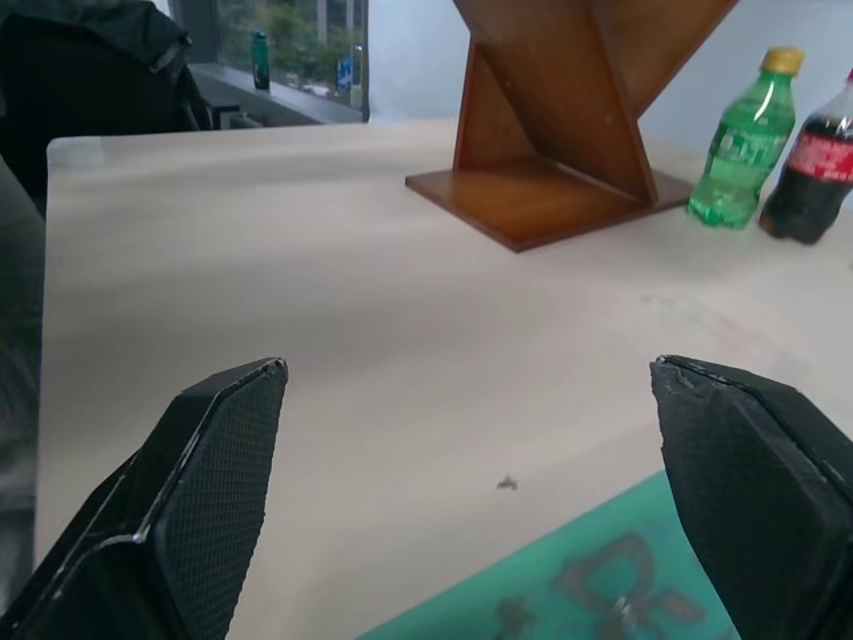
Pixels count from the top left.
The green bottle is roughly 5.9 cm across.
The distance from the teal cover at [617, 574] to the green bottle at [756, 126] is 45.2 cm.
